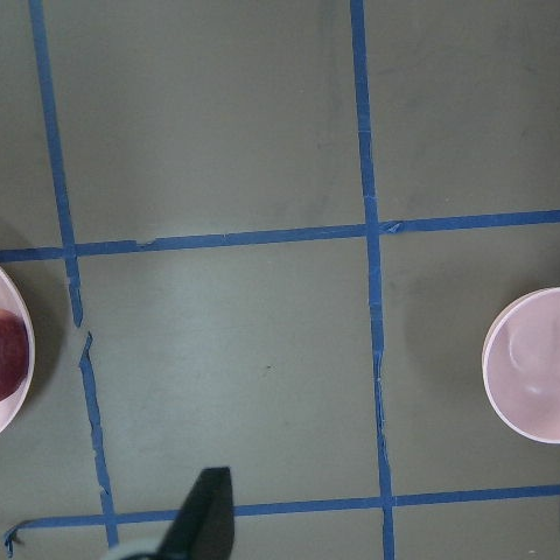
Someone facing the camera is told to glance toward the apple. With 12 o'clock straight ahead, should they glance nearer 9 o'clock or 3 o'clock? 3 o'clock
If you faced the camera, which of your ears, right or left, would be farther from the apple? left
